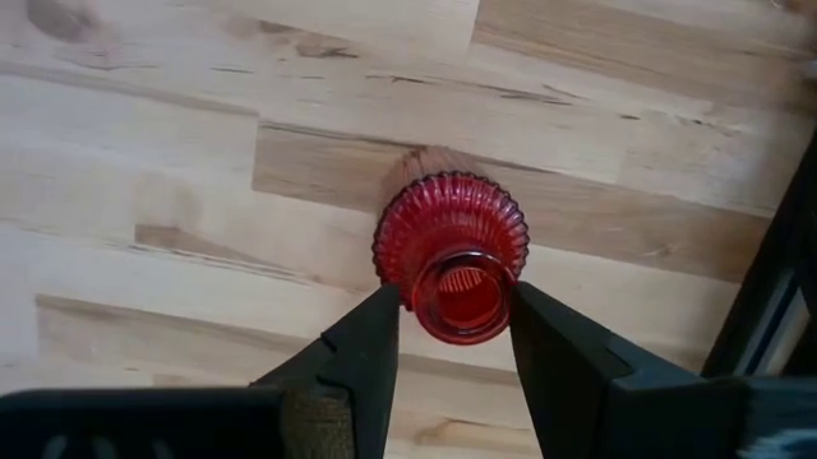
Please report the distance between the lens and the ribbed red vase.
0.13 metres.
